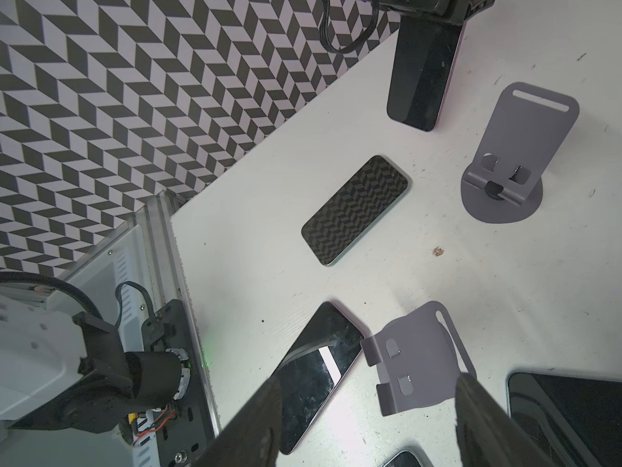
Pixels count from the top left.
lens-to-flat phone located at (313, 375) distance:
294 mm
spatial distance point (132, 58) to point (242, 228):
250 mm
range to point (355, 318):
298 mm
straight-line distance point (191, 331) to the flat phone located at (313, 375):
208 mm
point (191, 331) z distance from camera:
405 mm
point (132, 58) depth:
395 mm
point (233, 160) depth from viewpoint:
551 mm
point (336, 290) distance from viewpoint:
320 mm
